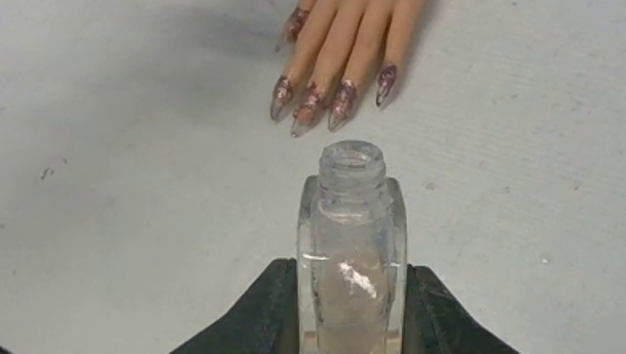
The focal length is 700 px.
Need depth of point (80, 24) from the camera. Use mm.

Close to 561 mm.

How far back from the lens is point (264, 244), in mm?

Roughly 414 mm from the viewpoint.

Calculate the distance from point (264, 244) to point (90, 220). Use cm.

Roughly 12.6 cm in a straight line.

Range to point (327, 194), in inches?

Close to 4.9 in.

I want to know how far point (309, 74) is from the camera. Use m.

It's 0.456 m away.

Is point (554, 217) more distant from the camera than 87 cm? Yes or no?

no

